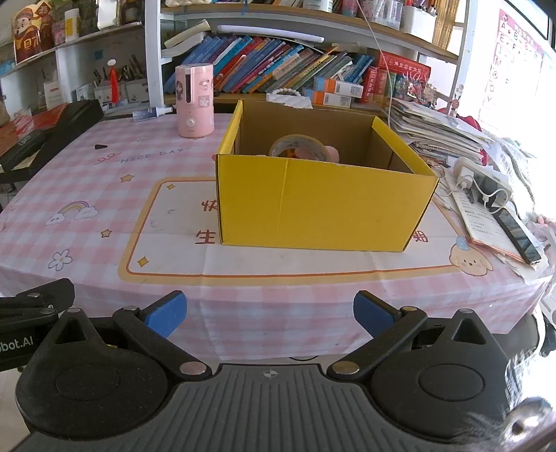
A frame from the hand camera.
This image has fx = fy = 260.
extra depth of point (x=127, y=126) over point (x=189, y=156): 13.1 centimetres
extra depth of point (x=432, y=135) over point (x=293, y=286): 24.9 centimetres
point (x=259, y=188) depth: 24.9 centimetres
point (x=127, y=126) to point (x=293, y=286) straight line: 62.5 centimetres
distance from point (x=432, y=135) to point (x=189, y=156): 56.4 centimetres
